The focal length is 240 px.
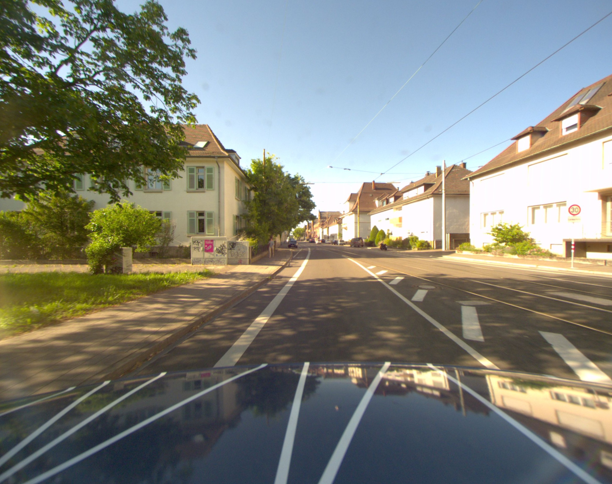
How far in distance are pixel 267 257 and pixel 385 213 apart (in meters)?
32.0

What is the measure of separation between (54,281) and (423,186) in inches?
1479

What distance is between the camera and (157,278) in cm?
897

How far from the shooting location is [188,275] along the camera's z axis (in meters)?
9.73

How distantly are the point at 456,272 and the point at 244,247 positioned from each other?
10.7 meters

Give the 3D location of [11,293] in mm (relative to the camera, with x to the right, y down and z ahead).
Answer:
(-7987, 1394, 6519)

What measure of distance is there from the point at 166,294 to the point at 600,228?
73.6 ft

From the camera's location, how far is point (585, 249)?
47.8ft

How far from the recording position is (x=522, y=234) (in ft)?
58.5

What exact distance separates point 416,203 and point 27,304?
37.1m

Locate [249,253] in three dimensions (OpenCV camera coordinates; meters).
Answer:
(-3.34, 0.70, 14.08)

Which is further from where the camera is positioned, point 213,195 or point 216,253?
point 213,195

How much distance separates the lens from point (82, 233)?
1664 centimetres

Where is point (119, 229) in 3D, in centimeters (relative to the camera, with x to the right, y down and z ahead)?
(-717, -48, 921)

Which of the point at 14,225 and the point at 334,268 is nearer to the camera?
the point at 334,268

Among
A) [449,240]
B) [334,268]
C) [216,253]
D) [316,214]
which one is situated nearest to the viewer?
[334,268]

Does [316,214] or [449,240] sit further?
[316,214]

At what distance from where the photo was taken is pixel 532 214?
59.3 ft

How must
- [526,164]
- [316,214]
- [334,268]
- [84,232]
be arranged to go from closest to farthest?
[334,268] → [84,232] → [526,164] → [316,214]

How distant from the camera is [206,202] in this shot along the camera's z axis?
1792 centimetres

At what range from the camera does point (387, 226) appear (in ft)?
147

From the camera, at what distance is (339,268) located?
12490 millimetres

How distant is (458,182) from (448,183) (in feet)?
5.16
